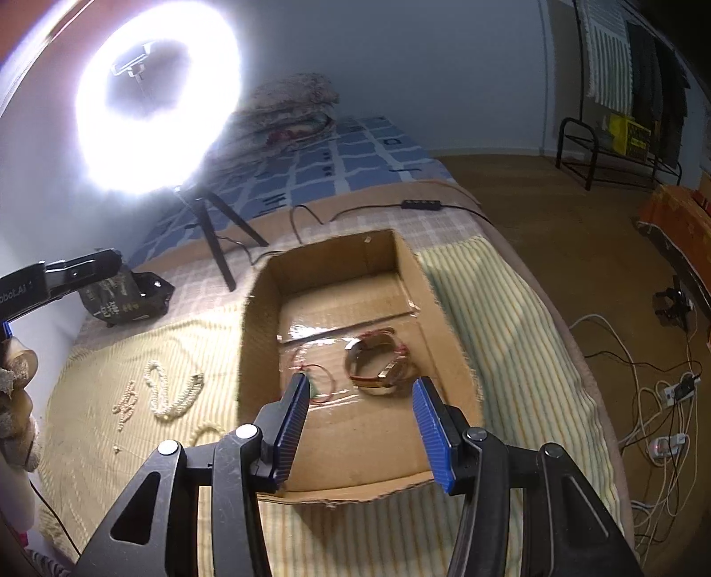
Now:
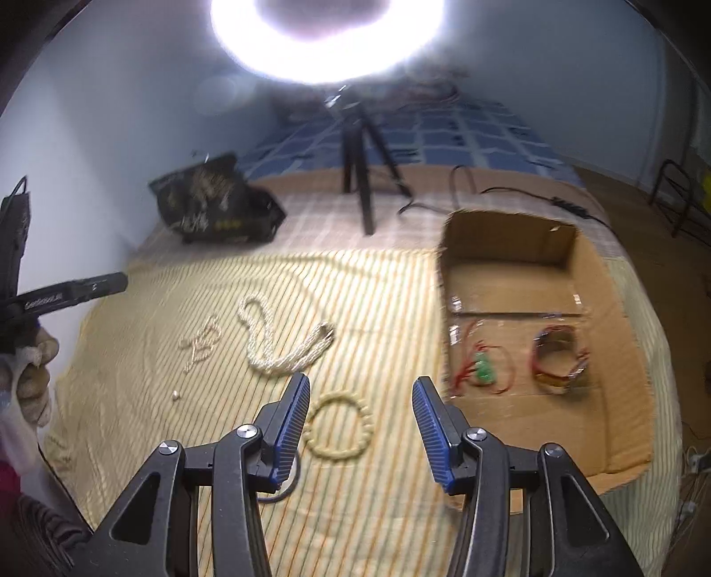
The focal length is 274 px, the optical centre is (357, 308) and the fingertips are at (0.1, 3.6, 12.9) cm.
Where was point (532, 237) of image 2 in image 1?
[350, 254]
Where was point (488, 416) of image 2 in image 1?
[309, 425]
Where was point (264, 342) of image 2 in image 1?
[162, 397]
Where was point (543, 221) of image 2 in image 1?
[353, 237]
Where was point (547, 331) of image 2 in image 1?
[359, 339]
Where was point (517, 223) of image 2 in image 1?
[330, 247]
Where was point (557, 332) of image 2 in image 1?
[372, 337]
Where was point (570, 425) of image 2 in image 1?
[402, 421]
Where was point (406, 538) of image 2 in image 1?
[270, 533]
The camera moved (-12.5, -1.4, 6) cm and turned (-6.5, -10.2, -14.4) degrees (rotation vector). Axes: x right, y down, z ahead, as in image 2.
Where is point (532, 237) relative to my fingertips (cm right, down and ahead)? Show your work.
In image 1: (350, 254)
Lens distortion: too large to triangulate
Estimated depth ≈ 25.2 cm
Right of the camera ≈ 19.4 cm
Down from the camera ≈ -7.9 cm
From the fingertips = (right, down, depth) - fingertips = (19.4, -7.9, 25.2) - (0.1, 3.6, 12.9) = (19.3, -11.5, 12.3) cm
Between the fingers? no
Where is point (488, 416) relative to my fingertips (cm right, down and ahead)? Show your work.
In image 1: (309, 425)
Lens distortion: too large to triangulate
Estimated depth ≈ 18.6 cm
Right of the camera ≈ 10.3 cm
Down from the camera ≈ 8.5 cm
From the fingertips = (right, down, depth) - fingertips = (10.3, 8.5, 18.6) - (0.1, 3.6, 12.9) = (10.2, 4.9, 5.7) cm
Between the fingers? no
